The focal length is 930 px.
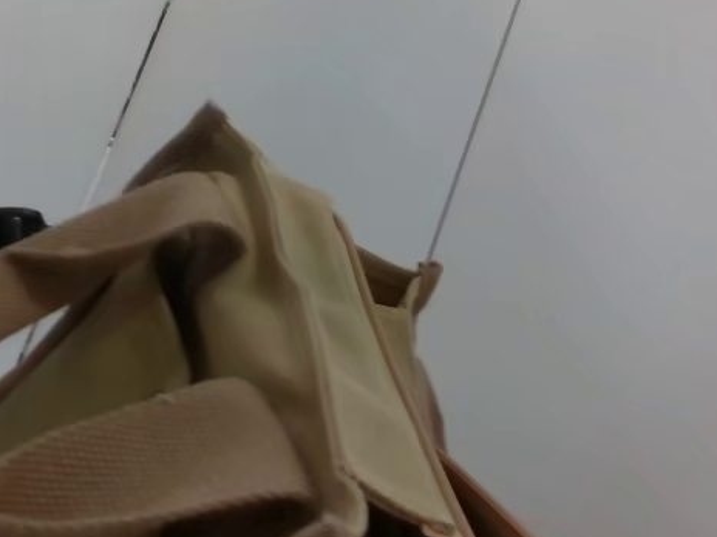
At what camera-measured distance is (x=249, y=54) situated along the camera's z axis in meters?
0.89

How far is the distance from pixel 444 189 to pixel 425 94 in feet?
0.29

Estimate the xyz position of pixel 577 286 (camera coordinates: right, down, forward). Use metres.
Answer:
(0.156, 0.013, 0.673)

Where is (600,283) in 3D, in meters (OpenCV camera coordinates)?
(0.170, 0.011, 0.666)

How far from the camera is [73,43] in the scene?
0.88 m

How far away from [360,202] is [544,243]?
0.16 m

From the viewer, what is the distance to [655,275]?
0.65 meters

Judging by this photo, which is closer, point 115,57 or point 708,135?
point 708,135

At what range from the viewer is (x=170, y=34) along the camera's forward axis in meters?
0.95

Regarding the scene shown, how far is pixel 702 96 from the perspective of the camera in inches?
26.72

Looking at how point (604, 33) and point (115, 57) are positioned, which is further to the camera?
point (115, 57)

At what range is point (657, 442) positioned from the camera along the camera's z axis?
2.024ft

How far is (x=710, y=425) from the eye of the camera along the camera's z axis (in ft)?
1.99

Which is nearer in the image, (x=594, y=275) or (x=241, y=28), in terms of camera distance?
(x=594, y=275)

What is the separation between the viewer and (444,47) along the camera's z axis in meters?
0.79

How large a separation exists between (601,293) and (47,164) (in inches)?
20.69

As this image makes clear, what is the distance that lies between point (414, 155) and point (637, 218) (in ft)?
0.62

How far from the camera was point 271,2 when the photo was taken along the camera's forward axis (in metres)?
0.90

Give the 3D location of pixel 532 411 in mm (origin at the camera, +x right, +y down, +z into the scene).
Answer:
(122, 101, 659)

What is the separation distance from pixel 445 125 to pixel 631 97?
5.65 inches

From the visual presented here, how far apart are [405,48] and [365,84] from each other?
0.04 m
